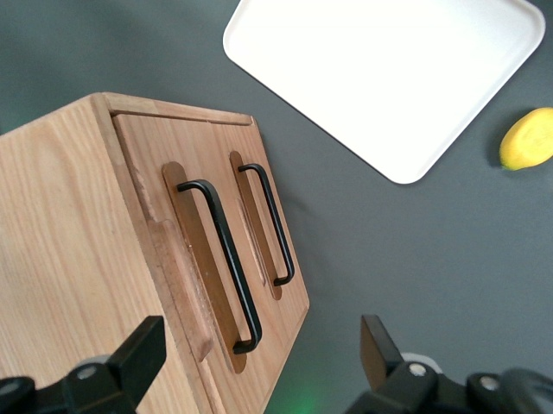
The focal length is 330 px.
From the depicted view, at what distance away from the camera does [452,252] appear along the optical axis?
49.7 centimetres

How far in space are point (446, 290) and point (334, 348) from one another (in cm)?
21.8

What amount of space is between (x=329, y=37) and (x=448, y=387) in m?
0.490

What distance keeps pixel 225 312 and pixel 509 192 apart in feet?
1.360

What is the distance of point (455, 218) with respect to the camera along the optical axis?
1.596 ft

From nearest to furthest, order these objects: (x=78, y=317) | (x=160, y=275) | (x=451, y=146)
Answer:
(x=160, y=275) → (x=78, y=317) → (x=451, y=146)

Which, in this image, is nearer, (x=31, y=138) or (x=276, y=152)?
(x=31, y=138)

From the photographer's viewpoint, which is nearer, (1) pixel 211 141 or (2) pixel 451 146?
(1) pixel 211 141

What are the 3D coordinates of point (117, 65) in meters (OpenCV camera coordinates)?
(-0.297, -0.259, 0.600)

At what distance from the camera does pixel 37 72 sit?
2.151 feet

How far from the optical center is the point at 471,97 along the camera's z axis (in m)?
0.445

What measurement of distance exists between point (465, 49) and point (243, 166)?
33.1 cm

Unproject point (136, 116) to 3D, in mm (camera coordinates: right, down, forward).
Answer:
(-114, -72, 262)

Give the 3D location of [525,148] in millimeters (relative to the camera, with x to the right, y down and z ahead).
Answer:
(304, -73, 409)

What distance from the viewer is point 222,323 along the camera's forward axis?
305mm

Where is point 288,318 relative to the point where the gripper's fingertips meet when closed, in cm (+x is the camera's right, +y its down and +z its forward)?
(2.1, 10.6, 31.8)

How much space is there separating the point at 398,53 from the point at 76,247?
45.4 cm

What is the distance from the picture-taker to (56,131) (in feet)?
0.790

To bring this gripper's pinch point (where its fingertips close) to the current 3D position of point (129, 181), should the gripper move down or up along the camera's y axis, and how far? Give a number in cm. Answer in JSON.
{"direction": "up", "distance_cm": 7.2}

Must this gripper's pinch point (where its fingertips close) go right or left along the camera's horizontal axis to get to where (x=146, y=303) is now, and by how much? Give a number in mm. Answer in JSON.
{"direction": "left", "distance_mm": 90}

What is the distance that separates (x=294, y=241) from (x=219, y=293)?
0.905 feet

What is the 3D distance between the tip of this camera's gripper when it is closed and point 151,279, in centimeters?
12.1

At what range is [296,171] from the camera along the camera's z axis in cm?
54.4

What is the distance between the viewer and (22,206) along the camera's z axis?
0.884 ft

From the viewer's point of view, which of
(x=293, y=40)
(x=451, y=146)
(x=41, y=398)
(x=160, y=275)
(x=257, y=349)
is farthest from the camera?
(x=293, y=40)

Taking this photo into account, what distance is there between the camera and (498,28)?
42.0cm
